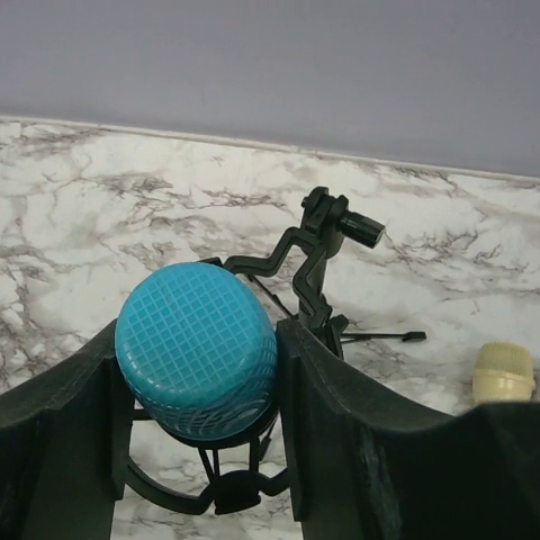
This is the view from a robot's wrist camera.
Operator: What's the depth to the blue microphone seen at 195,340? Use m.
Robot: 0.10
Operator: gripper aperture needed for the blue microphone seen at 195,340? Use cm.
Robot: 4
